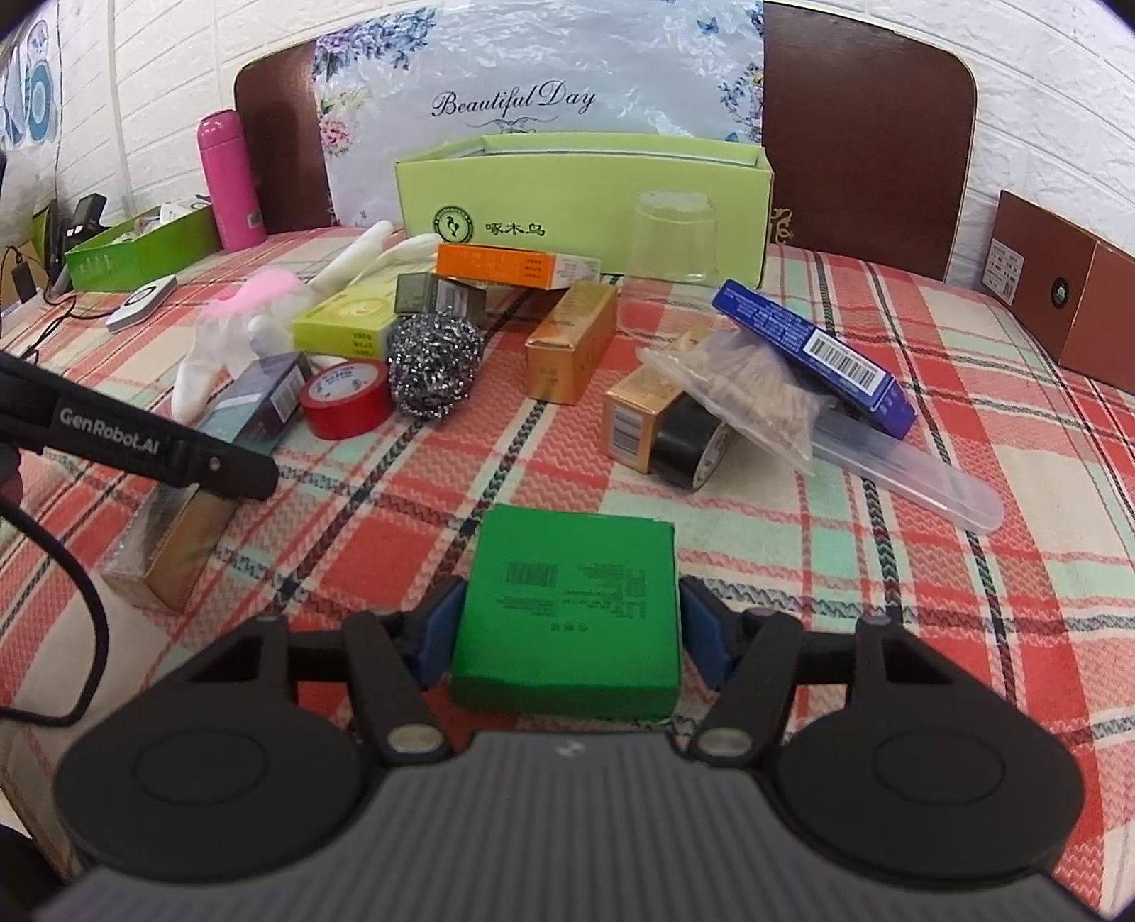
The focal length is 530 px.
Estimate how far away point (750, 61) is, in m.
0.35
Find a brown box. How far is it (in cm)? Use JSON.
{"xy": [565, 350], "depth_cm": 23.1}
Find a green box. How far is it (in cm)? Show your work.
Location: (569, 619)
Edge pixels: (465, 606), (678, 621)
Span in the image = √((678 - 465)² + (621 - 606)²) = 214 px
True span ≈ 5.3 cm
Distance from the camera = focal length · true span / span in the image = 530 · 5.3 / 214 = 13.1 cm
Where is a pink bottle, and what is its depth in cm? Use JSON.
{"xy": [222, 145], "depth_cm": 46.6}
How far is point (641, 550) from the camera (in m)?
0.14
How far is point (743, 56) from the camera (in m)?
0.35
